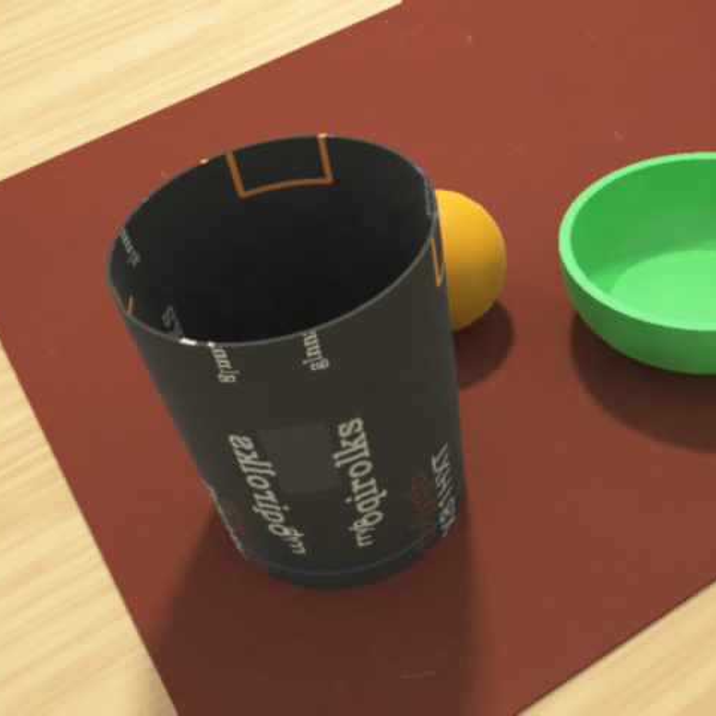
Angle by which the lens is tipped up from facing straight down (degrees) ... 46
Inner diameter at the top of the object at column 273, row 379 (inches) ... 4
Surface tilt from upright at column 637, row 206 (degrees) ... 16
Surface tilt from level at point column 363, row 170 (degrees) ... 89
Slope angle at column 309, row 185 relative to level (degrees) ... 89
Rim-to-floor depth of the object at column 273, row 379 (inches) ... 4
